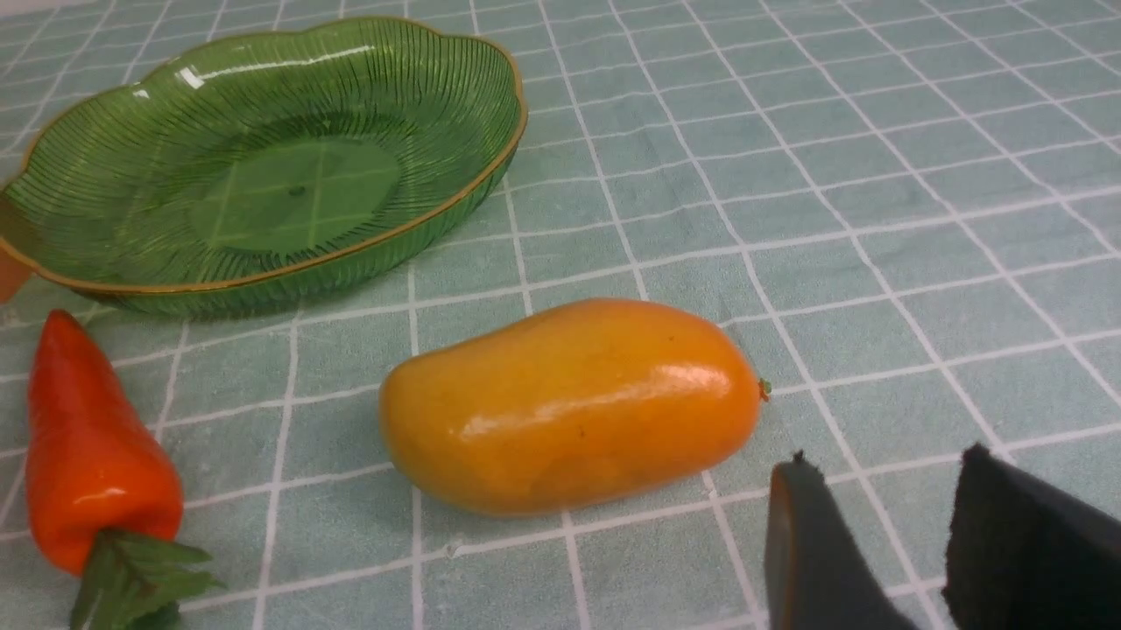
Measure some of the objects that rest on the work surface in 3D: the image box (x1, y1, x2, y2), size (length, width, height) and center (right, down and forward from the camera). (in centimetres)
- orange mango: [379, 298, 766, 517], [11.1, 5.0, 5.1], [0.5, 3.3, 24.8] cm

